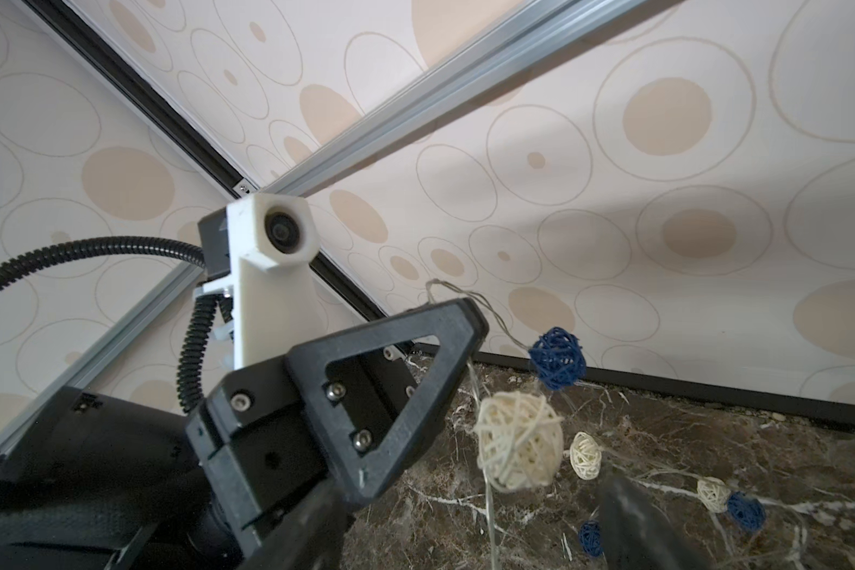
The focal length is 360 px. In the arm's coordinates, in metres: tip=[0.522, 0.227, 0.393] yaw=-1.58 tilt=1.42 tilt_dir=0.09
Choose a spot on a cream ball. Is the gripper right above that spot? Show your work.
Cream ball: pixel (518, 446)
Where the gripper would land: below the picture
Error right in the picture ≈ 0.008 m
Error up in the picture ≈ 0.019 m
Picture right, in the arm's axes = (cos(yaw), sin(yaw)) = (cos(-1.58), sin(-1.58)) = (-0.009, -1.000)
Picture up, in the arm's axes = (-sin(yaw), cos(yaw)) = (1.000, -0.009)
Move = error right × picture right + error up × picture up = 0.008 × (-0.009, -1.000) + 0.019 × (1.000, -0.009) = (0.019, -0.008) m
New position = tip + move = (0.522, 0.227) + (0.019, -0.008) = (0.541, 0.219) m
Distance to move = √(0.019² + (-0.008)²) = 0.021 m
Lined up (within 0.02 m)? 0.021 ≥ 0.02, so no
